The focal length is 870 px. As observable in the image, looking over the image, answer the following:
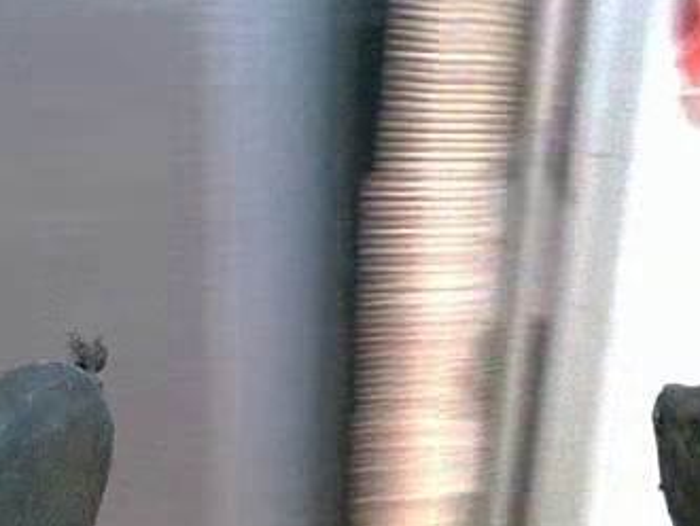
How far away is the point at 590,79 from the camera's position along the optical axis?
1.27 meters

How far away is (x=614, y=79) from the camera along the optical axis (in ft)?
4.09

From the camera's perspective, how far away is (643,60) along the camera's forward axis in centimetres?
120.4

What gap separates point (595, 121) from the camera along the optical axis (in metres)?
1.27
